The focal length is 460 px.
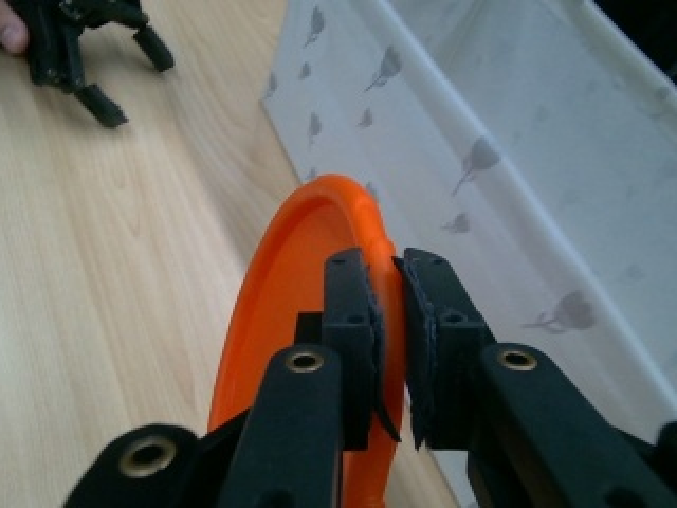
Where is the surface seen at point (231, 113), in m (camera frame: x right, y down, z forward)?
(-0.108, -0.143, 0.468)

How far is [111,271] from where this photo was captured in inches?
13.56

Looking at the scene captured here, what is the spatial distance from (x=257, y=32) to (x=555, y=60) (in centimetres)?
33.9

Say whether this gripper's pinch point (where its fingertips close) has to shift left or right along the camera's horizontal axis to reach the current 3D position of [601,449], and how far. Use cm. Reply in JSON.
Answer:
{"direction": "right", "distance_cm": 2.0}

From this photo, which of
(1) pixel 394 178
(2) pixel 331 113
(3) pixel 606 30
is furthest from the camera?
(3) pixel 606 30

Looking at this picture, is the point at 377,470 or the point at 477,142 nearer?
the point at 377,470

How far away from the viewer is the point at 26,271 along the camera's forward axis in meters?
0.326

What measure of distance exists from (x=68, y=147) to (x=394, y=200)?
281mm

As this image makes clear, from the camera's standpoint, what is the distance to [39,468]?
0.886ft

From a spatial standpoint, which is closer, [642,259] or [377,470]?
[377,470]

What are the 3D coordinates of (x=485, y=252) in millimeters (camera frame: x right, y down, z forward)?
(82, -1, 256)

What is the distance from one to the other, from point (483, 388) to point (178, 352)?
29.6 centimetres

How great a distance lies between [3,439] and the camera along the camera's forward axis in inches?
10.73

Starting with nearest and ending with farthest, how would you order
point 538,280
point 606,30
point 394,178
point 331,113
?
point 538,280, point 394,178, point 331,113, point 606,30

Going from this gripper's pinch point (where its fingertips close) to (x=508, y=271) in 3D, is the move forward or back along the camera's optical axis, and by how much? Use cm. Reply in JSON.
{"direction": "forward", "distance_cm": 13.3}

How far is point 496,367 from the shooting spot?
0.229ft

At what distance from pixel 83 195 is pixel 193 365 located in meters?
0.167

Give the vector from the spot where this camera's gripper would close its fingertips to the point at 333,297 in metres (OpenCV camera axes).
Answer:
(-0.012, 0.002, -0.024)

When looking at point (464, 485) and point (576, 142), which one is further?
point (576, 142)

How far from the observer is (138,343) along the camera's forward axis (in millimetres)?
323

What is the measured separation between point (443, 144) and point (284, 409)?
0.232 meters

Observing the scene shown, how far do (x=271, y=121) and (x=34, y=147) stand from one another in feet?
0.693

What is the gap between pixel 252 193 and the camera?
1.389 feet

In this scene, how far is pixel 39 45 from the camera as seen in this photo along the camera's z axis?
366 millimetres

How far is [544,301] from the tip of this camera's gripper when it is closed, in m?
0.152

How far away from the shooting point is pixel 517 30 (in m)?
0.507

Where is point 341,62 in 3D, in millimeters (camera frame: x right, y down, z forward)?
(2, -140, 336)
